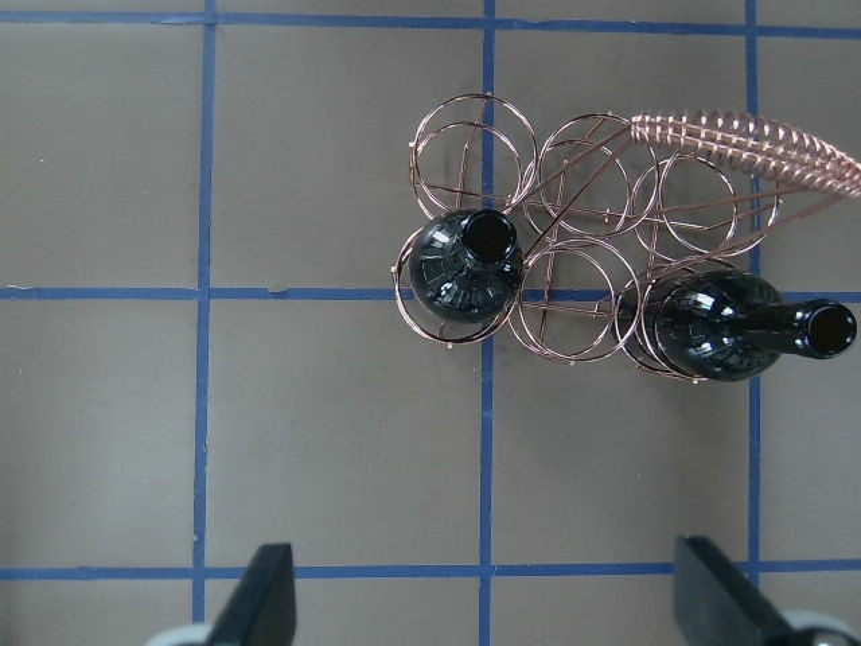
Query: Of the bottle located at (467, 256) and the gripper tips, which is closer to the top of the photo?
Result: the bottle located at (467, 256)
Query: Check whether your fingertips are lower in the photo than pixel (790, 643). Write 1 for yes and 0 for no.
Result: 0
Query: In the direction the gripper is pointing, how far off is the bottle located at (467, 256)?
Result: 136 millimetres
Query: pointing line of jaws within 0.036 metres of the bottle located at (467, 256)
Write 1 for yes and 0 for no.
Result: 0
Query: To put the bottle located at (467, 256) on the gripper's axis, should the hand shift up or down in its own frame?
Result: up
